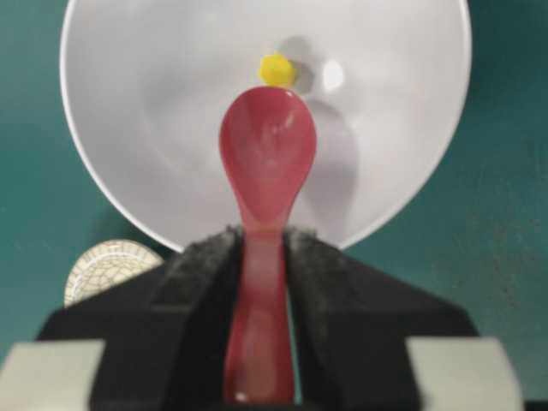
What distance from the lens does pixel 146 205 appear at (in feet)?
0.701

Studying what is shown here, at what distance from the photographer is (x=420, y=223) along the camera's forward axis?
24.8 cm

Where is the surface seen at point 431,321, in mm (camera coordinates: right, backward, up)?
(24, -84, -16)

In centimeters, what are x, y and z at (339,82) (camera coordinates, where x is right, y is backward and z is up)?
(2.9, -23.1, 5.4)

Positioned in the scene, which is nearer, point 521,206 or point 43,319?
point 521,206

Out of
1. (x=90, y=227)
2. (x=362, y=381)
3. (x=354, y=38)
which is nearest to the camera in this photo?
(x=362, y=381)

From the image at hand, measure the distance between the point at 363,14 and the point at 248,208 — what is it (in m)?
0.105

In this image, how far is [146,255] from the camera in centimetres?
25.0

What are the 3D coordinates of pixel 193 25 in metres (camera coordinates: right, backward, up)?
(-0.033, -0.238, 0.080)

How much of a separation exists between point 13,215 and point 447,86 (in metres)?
0.233

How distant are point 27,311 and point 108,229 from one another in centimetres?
7.1

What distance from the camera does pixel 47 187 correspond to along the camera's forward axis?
293 millimetres

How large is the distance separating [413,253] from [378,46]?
0.091 metres

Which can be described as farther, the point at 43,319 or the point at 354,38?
the point at 43,319

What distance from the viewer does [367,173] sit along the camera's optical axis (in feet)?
0.695

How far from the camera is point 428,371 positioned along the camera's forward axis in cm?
7.5

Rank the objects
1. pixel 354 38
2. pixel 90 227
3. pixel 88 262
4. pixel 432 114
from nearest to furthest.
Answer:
pixel 432 114, pixel 354 38, pixel 88 262, pixel 90 227

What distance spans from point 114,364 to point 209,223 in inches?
5.61

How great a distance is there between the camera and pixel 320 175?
0.227 meters

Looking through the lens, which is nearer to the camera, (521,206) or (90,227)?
(521,206)

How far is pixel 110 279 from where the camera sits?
0.860 feet

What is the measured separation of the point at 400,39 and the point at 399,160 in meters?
0.050

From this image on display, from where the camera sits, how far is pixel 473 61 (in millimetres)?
235
